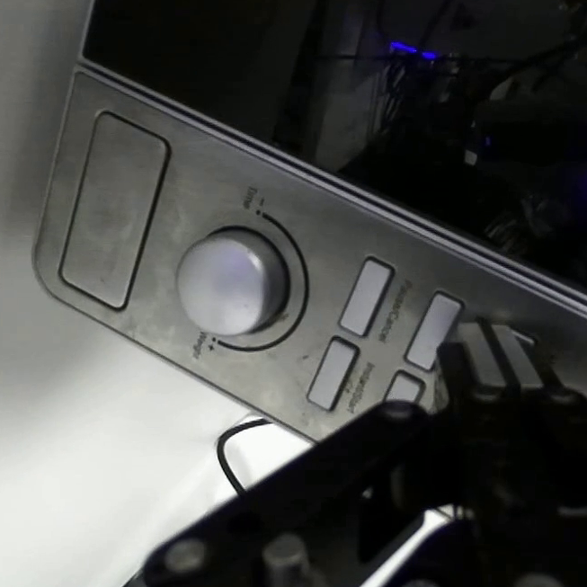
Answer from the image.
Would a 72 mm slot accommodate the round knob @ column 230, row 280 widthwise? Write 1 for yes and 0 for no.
1
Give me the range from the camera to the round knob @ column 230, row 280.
It's 19.0 cm away.
